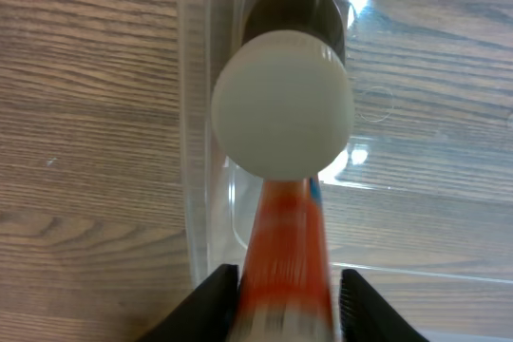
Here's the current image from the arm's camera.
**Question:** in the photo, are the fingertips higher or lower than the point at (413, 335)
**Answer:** Higher.

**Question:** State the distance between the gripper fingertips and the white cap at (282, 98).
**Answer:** 6.0 centimeters.

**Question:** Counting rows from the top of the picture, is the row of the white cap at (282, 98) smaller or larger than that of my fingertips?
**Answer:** Smaller.

